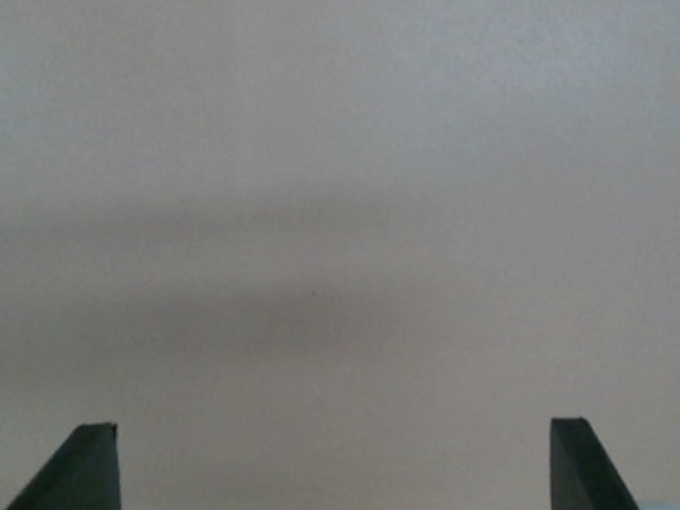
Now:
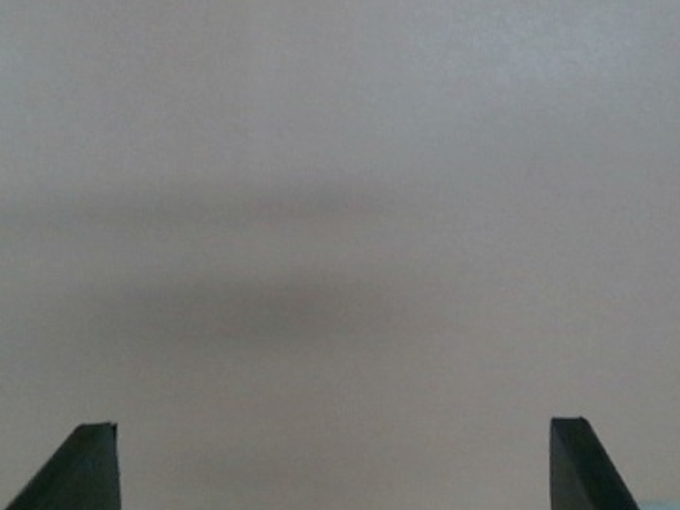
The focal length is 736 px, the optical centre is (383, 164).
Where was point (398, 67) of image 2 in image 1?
[384, 78]
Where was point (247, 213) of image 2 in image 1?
[235, 227]
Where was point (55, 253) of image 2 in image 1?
[45, 270]
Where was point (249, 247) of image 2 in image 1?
[238, 261]
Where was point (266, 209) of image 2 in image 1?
[254, 223]
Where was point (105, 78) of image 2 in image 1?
[91, 95]
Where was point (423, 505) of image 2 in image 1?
out of view
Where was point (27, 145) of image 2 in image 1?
[15, 162]
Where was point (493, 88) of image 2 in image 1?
[479, 97]
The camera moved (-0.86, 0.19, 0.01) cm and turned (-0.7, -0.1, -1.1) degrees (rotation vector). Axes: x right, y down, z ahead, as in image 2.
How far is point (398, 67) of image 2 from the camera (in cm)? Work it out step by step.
Match in image 1: (384, 78)
Lens distortion: small
Without the rotation = (384, 78) rotated by (0.7, 0.1, 1.1) degrees = (387, 69)
Disparity in x = 387 - 398 = -11 px
Pixels from centre = 387 - 383 = 4 px
Depth = (focal length * move right - pixels from centre * move ahead) / disparity = (736 * (-0.86) - 4 * 0.01) / (-11) = (-632.96 - 0.04) / (-11) = -633 / (-11) = 57.5 cm
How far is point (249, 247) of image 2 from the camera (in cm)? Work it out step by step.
Match in image 1: (238, 261)
Lens distortion: small
Without the rotation = (238, 261) rotated by (0.7, 0.1, 1.1) degrees = (238, 249)
Disparity in x = 238 - 249 = -11 px
Pixels from centre = 238 - 383 = -145 px
Depth = (focal length * move right - pixels from centre * move ahead) / disparity = (736 * (-0.86) - (-145) * 0.01) / (-11) = (-632.96 - (-1.45)) / (-11) = -631.51 / (-11) = 57.4 cm
